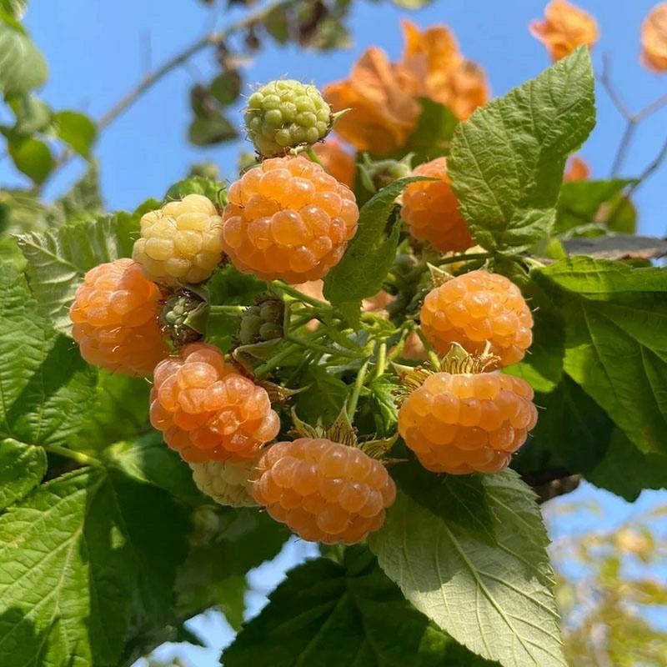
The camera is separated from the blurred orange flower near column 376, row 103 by 0.318 m.
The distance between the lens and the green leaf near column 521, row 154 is 0.206 m.
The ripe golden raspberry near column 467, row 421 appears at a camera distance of 0.170 m.
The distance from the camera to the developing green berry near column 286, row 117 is 0.185 m.
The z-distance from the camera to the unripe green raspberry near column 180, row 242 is 0.178 m.
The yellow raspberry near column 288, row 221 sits 0.169 m from the camera.
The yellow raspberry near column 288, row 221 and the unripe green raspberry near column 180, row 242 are 0.019 m apart.
